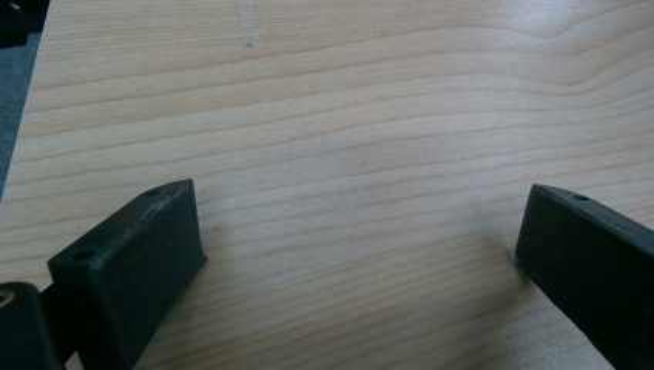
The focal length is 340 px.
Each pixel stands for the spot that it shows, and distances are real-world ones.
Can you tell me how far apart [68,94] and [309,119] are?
0.088 metres

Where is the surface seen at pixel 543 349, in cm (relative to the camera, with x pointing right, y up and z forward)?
(6.0, -4.5, 9.1)

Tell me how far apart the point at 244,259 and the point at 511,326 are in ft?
0.256

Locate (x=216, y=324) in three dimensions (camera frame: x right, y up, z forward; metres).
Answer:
(-0.030, -0.038, 0.091)

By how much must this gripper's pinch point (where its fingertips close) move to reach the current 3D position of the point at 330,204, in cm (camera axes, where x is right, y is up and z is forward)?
(-0.9, 0.0, -0.6)

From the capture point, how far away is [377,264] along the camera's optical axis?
0.099m

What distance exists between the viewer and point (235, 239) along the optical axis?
3.96 inches

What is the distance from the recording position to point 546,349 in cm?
9.1

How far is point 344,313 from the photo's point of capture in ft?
0.304

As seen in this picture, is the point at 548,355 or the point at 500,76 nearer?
the point at 548,355

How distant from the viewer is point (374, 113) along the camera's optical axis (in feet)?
0.395

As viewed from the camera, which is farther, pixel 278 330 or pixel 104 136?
pixel 104 136

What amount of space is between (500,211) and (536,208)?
0.082 ft

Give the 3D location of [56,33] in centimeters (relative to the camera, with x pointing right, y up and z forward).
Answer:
(-10.7, 6.0, 13.2)

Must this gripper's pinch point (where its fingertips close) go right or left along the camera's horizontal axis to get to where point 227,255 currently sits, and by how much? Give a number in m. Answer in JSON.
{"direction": "left", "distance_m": 0.040}

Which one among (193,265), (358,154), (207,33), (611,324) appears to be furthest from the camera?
(207,33)

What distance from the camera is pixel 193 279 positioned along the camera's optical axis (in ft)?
0.315

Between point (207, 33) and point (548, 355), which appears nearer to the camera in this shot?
point (548, 355)

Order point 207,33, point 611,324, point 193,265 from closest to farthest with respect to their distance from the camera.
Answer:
point 611,324, point 193,265, point 207,33

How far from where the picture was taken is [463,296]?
3.76 inches

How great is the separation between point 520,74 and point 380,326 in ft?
0.355

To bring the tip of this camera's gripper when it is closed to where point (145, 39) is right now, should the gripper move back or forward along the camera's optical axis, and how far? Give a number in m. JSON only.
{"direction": "forward", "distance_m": 0.020}

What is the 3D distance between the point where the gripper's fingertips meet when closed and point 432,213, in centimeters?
2.4

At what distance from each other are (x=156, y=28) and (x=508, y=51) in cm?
14.3

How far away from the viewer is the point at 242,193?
4.20 inches

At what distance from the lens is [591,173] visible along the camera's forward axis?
0.369 ft

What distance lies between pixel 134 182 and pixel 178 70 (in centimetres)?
4.7
